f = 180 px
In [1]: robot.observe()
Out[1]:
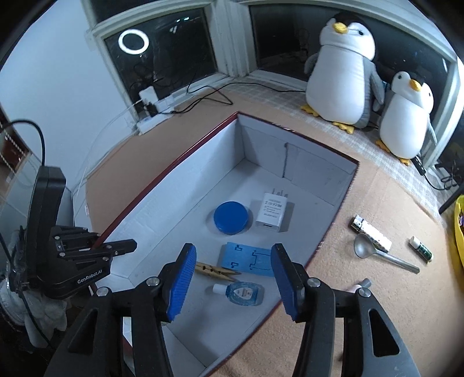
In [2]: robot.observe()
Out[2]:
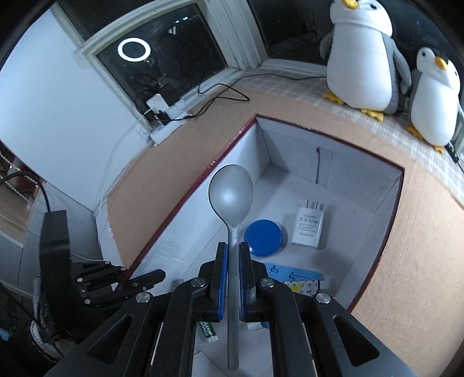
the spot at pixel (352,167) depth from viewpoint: 169mm
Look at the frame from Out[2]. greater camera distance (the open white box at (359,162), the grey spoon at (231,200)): The open white box
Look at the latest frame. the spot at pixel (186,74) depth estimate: 464mm
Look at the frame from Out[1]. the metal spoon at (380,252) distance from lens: 193mm
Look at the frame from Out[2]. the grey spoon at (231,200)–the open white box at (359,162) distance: 145mm
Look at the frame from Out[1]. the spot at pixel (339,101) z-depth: 301mm
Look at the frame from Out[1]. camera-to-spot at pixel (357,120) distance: 313mm
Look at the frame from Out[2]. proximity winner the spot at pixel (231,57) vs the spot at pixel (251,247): The spot at pixel (251,247)
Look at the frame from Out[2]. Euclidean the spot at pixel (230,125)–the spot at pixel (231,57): 369mm
